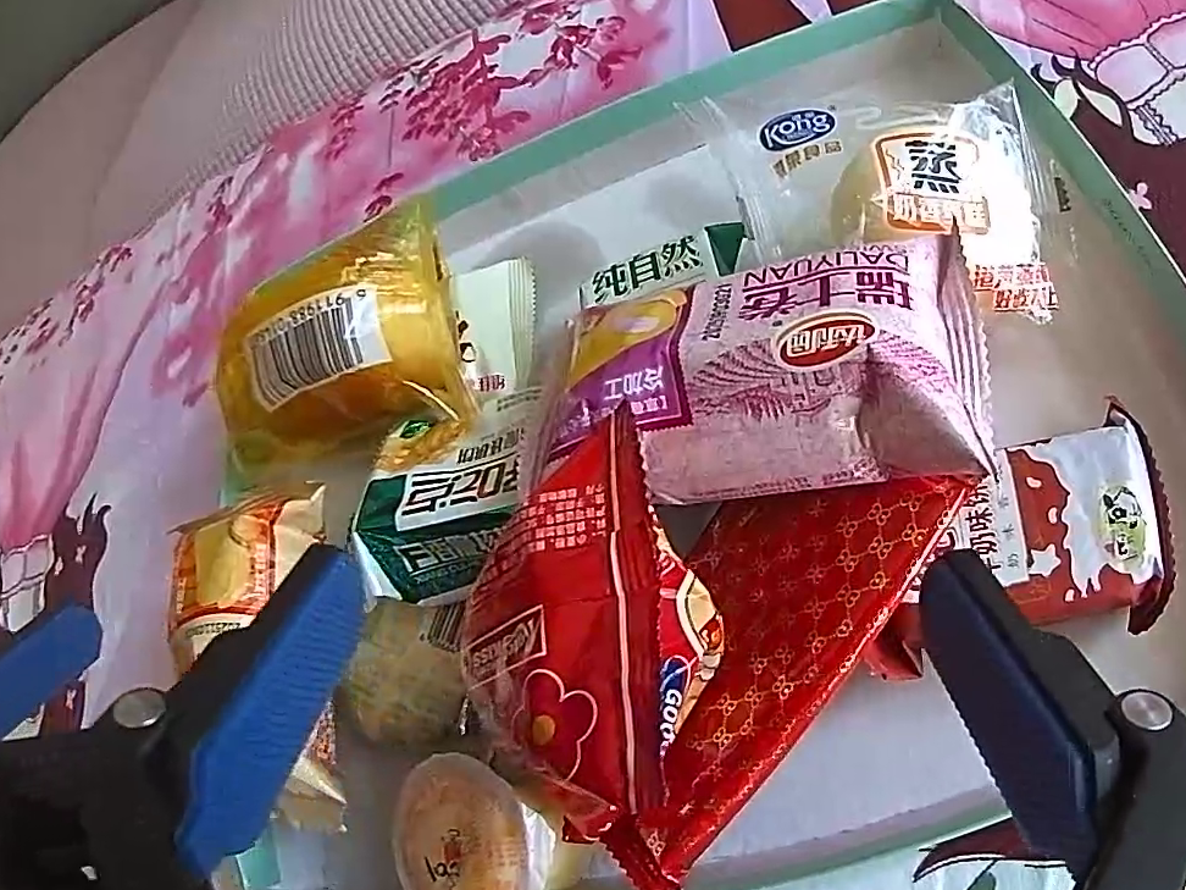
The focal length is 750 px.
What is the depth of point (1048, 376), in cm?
17.8
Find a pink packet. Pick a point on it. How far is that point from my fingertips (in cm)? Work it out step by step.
Where the fingertips would meet: at (641, 549), depth ≈ 12.9 cm
Pink packet: at (827, 369), depth ≈ 13.0 cm
Forward = object depth - fingertip depth = 13.0 - 12.9 = 0.1 cm
Right of the fingertips ≈ 3.3 cm
Down from the fingertips ≈ -3.2 cm
Straight-line distance = √(forward² + right² + down²) = √(0.1² + 3.3² + (-3.2)²) = 4.6 cm
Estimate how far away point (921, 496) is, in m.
0.14
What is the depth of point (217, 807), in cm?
6.1
